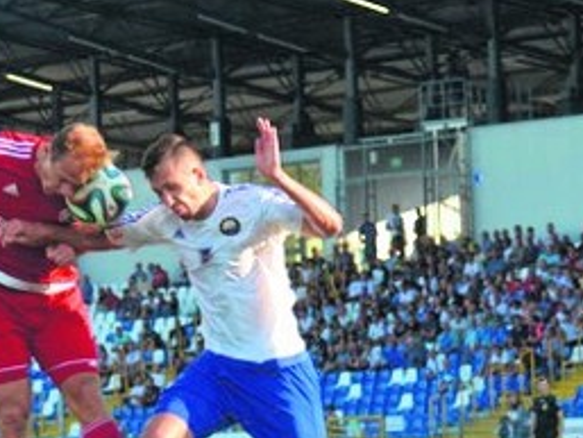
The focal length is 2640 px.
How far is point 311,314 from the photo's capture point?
6379 centimetres

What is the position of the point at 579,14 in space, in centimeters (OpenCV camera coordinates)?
(773, -548, 7070)

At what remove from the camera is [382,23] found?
72.1 metres

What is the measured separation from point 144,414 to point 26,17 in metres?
16.7

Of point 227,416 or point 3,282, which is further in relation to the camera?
point 3,282

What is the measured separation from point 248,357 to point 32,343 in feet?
10.3

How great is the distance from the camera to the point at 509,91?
261 ft

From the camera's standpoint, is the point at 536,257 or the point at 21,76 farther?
the point at 21,76

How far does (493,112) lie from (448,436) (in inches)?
699

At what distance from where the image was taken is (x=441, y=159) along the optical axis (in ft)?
224

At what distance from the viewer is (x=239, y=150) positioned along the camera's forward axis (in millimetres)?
79359

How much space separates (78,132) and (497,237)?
4837cm

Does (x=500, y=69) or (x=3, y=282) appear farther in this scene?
(x=500, y=69)

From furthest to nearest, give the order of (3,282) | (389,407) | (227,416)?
(389,407) → (3,282) → (227,416)

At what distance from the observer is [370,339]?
6007 cm

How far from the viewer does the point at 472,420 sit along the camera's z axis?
54243mm

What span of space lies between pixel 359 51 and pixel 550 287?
19.2m

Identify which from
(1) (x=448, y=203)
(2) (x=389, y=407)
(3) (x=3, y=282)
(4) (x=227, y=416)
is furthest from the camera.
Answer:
(1) (x=448, y=203)

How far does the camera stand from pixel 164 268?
7125 centimetres

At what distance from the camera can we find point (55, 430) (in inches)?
2329

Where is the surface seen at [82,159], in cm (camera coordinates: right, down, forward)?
(-115, -33, 1464)

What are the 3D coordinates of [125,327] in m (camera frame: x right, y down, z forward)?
(-4.13, 2.72, 66.20)

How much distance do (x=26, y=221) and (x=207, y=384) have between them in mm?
2427
